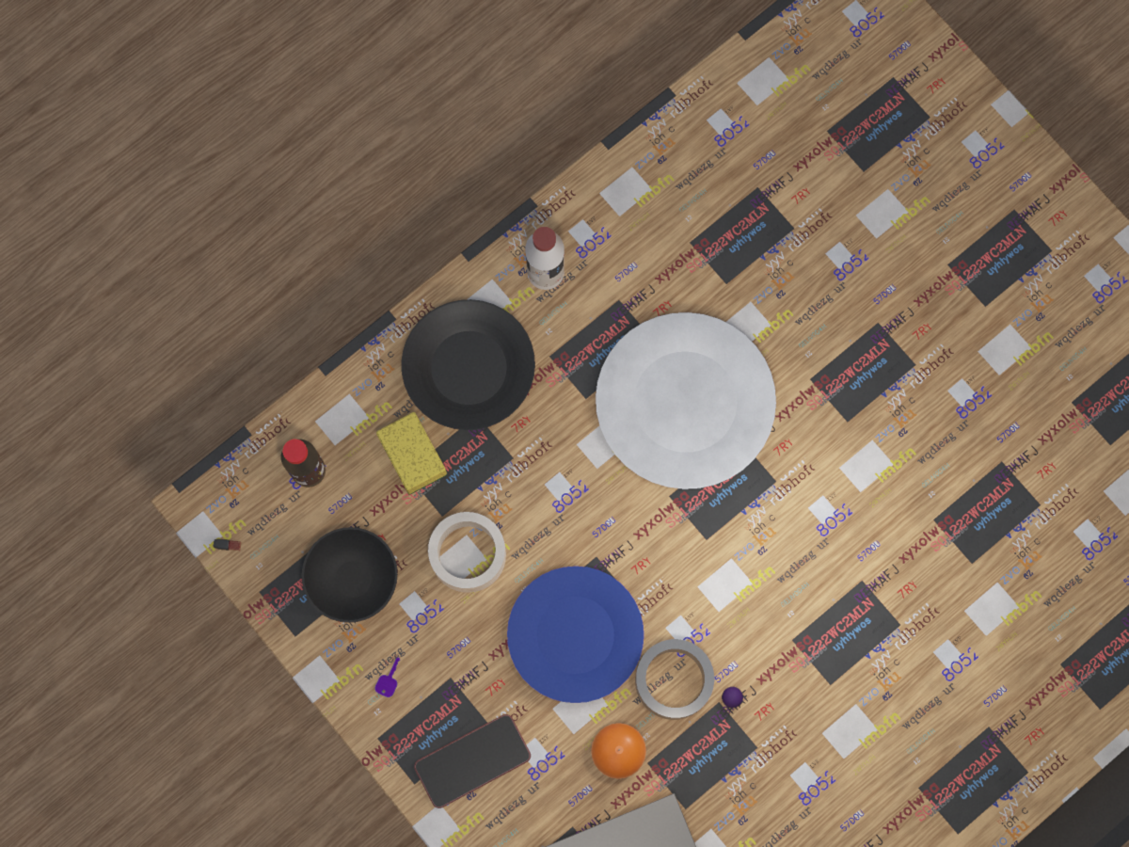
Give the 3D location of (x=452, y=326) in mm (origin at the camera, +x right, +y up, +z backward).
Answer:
(-152, 132, -2790)

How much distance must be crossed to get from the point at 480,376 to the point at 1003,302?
2.353 ft

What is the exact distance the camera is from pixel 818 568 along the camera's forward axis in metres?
2.733

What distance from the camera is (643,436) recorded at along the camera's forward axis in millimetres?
2762

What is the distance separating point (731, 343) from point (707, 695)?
47.5 centimetres

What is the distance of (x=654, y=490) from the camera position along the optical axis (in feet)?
9.034

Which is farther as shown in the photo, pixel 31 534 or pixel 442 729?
pixel 31 534

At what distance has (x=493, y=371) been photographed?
278.2cm

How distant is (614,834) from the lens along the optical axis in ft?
8.545

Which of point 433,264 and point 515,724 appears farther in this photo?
point 433,264

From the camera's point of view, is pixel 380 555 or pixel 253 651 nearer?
pixel 380 555

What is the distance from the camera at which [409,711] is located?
269.6cm

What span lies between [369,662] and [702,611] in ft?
1.454

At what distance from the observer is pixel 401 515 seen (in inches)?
108.17

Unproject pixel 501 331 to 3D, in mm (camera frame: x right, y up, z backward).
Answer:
(-84, 124, -2786)

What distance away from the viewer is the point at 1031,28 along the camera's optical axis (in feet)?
11.921

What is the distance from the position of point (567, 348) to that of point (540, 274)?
0.118 m
